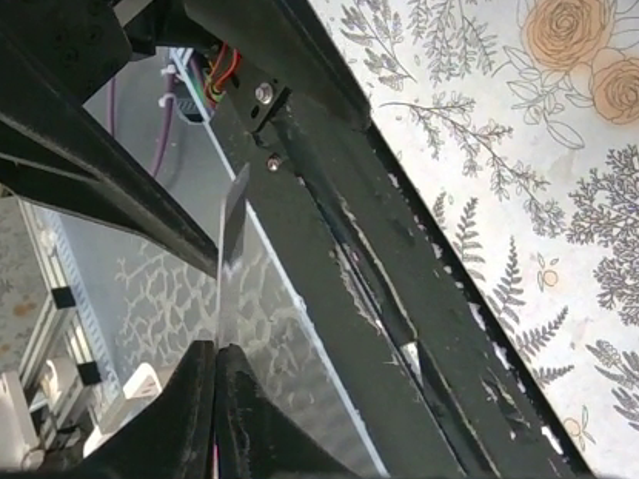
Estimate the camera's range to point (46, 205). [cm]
I'd estimate 19.1 centimetres.
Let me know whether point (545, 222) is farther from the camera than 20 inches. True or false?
false
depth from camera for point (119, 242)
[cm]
Close to 69.4 centimetres.
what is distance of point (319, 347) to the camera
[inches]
It's 18.3 inches away.
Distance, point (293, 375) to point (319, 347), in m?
0.040 metres
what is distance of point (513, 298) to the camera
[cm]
Approximately 35.4 centimetres.
